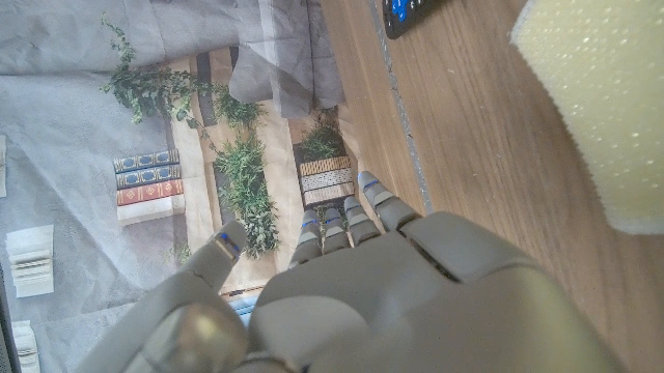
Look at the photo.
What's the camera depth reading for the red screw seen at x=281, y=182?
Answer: I can't tell, because I don't see any red screw.
